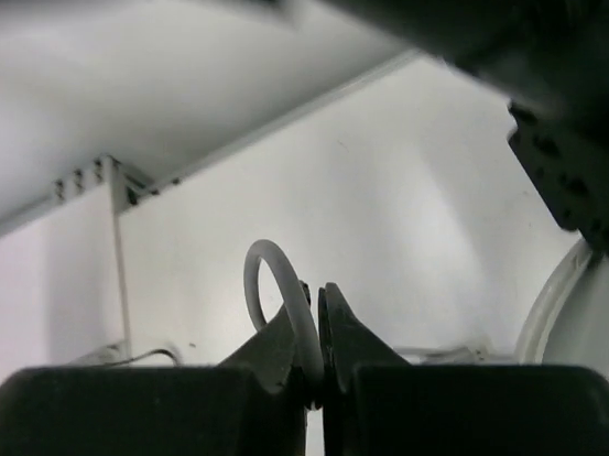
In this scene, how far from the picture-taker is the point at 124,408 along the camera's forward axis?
3.2cm

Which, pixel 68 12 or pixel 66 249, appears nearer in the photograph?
pixel 68 12

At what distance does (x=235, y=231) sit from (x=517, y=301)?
0.849 ft

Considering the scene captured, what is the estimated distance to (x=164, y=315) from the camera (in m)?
0.43

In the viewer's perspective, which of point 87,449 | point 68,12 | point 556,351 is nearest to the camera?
point 87,449

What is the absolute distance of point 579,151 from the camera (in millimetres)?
117

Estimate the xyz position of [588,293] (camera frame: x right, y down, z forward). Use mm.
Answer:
(100, 23, 148)

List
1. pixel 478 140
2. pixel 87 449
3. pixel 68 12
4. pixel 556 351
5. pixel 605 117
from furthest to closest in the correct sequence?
pixel 68 12
pixel 478 140
pixel 556 351
pixel 605 117
pixel 87 449

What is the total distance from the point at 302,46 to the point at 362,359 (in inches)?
19.04

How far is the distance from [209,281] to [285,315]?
0.33 meters

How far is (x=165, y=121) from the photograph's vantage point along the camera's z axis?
1.779 ft

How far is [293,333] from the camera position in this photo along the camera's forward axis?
0.309 feet

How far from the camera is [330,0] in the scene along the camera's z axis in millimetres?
78

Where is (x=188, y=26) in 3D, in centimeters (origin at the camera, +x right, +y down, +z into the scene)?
(-11.9, -20.7, 44.3)

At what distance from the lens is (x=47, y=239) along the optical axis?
515 millimetres

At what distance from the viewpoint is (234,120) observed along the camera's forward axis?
57.0cm

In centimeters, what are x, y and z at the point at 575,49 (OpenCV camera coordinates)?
(5.2, -3.5, 8.1)

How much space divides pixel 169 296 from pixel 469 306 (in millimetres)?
281

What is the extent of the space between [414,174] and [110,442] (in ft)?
1.22

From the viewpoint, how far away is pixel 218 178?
464 millimetres

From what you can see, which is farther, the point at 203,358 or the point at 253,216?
the point at 253,216

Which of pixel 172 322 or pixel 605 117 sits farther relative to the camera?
pixel 172 322

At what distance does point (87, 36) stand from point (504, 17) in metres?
0.45
